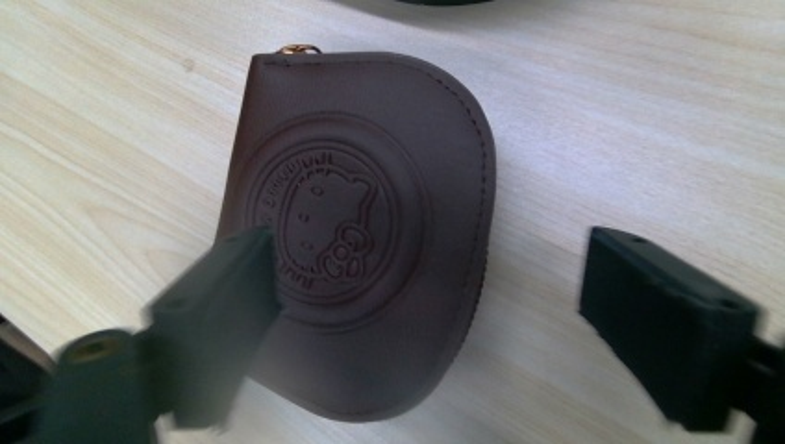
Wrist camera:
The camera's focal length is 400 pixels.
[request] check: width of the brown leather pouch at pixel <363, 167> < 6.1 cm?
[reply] no
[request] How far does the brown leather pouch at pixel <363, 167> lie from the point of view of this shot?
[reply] 11.6 cm, roughly.
